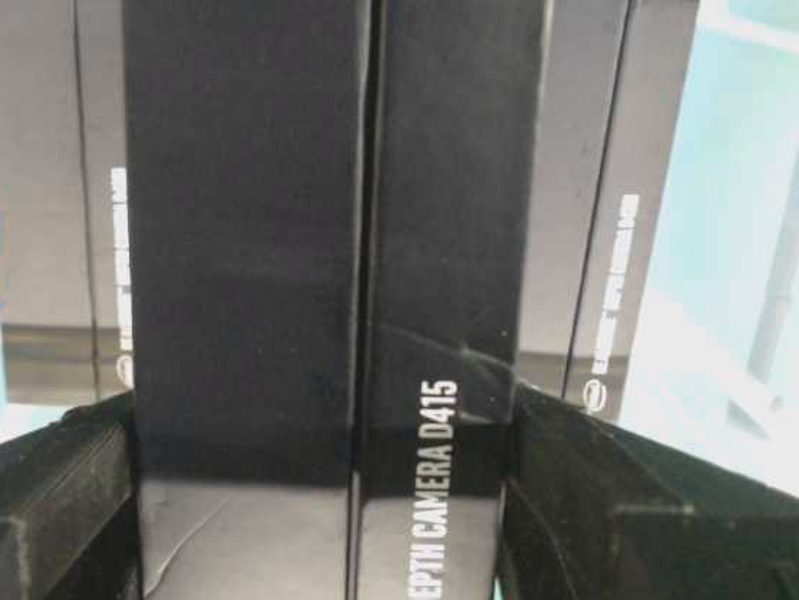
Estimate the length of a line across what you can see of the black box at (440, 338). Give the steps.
Actual size: about 2.0 cm
Opposite edges: (367, 334), (516, 343)
Size in the image = sqrt((516 - 367)^2 + (343 - 334)^2) = 149 px
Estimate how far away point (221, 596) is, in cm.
13.6
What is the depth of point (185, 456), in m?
0.128
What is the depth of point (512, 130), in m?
0.115
